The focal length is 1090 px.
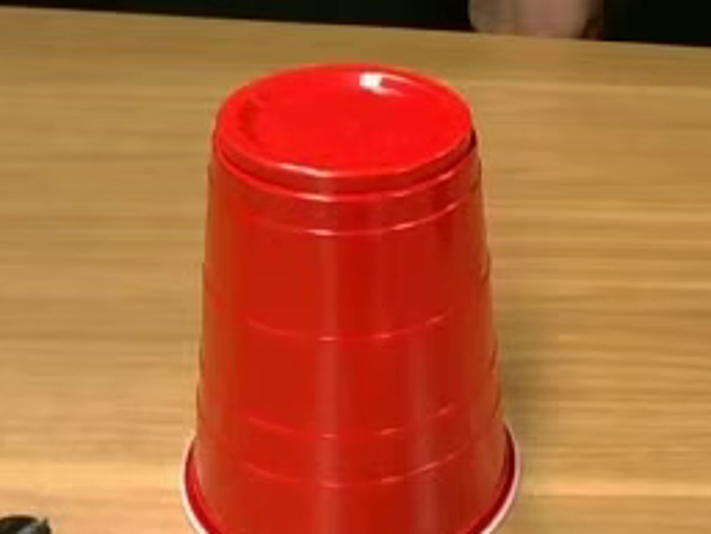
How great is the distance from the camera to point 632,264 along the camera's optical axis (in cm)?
41.2

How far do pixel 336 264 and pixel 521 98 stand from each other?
1.021 ft

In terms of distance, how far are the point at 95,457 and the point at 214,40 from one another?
31.6 centimetres

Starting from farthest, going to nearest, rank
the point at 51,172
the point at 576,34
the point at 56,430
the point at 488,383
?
the point at 576,34
the point at 51,172
the point at 56,430
the point at 488,383

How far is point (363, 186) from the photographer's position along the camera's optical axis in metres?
0.24

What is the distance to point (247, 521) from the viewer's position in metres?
0.29

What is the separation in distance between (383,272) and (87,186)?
244mm

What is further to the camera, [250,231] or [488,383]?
[488,383]

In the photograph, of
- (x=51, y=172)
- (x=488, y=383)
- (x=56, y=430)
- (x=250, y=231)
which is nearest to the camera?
(x=250, y=231)

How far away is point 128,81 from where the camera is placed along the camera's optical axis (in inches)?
21.79

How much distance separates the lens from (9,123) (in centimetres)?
51.5

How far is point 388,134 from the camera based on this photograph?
0.849ft

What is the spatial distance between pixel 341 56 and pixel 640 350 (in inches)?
10.86

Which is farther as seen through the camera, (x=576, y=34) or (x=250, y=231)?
(x=576, y=34)

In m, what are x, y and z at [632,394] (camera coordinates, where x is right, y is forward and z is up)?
(0.091, 0.348, -0.042)

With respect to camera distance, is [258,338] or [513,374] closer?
[258,338]

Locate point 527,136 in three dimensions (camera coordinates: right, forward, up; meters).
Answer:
(0.080, 0.502, 0.061)

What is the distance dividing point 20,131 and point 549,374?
0.27 meters

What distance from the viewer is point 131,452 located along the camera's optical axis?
33.5 cm

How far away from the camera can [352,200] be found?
245 millimetres

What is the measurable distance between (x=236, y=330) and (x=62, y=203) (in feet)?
0.69

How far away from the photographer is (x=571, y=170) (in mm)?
475

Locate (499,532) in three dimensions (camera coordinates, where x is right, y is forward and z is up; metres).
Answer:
(0.040, 0.302, -0.074)
